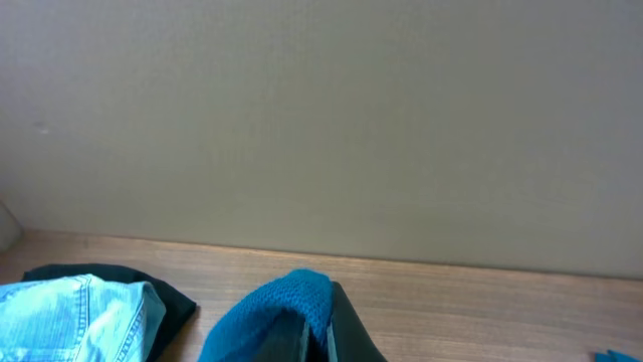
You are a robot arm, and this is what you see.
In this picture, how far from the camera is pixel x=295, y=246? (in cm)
~59.8 cm
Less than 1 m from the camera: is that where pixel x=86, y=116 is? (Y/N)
Y
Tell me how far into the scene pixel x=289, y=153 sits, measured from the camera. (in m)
~0.450 m
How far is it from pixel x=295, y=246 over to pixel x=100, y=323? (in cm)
~30.6 cm
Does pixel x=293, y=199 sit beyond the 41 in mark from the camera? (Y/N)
N
